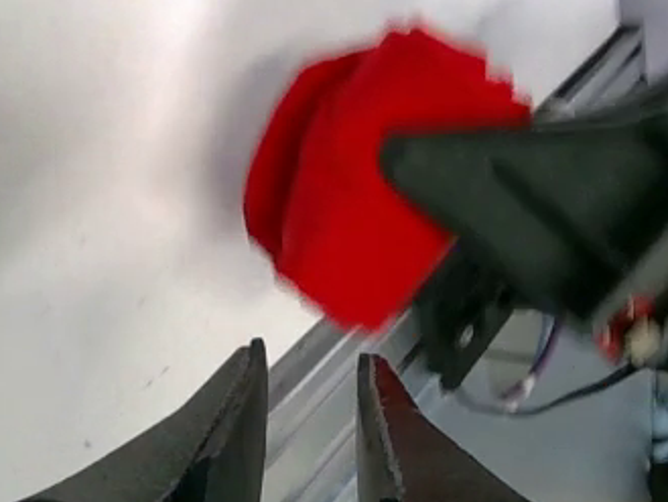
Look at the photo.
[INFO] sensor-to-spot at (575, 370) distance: 0.625 m
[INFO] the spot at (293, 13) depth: 0.307 m
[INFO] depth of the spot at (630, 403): 0.769 m
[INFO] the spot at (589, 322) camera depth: 0.225 m
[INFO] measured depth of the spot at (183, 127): 0.268 m
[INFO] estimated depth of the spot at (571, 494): 0.653 m
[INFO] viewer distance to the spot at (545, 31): 0.504 m
